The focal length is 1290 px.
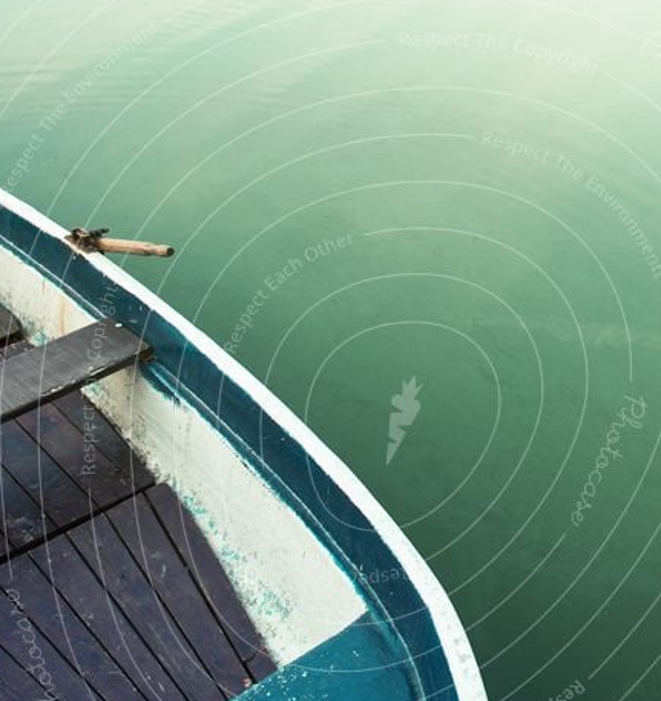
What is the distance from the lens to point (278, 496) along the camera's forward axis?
3050mm

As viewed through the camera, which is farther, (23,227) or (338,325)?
(338,325)

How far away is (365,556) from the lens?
282 centimetres

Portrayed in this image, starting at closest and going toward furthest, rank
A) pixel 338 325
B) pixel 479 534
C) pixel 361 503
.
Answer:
1. pixel 361 503
2. pixel 479 534
3. pixel 338 325

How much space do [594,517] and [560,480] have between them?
0.19 metres

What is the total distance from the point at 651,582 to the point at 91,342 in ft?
5.60

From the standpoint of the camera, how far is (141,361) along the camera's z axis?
11.3 ft

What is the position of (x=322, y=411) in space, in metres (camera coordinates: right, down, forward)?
(-0.03, 0.21, 4.33)

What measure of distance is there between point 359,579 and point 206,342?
2.72 ft

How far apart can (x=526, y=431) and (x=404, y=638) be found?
5.50 feet

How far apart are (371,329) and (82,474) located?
5.29ft

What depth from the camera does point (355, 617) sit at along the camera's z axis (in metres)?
2.81

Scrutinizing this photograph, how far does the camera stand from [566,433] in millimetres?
4229

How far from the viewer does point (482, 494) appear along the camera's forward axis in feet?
13.0

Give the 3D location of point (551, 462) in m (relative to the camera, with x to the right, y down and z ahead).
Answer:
(0.71, 0.36, 4.10)

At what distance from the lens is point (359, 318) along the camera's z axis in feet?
15.7

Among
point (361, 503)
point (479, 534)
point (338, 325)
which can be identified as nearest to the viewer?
point (361, 503)

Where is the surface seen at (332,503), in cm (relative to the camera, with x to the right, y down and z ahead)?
(0, 35, 293)

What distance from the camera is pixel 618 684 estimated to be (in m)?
3.33

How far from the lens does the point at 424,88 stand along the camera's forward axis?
6.39 metres

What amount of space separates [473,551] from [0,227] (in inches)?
67.0

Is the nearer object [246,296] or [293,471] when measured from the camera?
[293,471]

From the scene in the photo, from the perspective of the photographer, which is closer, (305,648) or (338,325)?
(305,648)
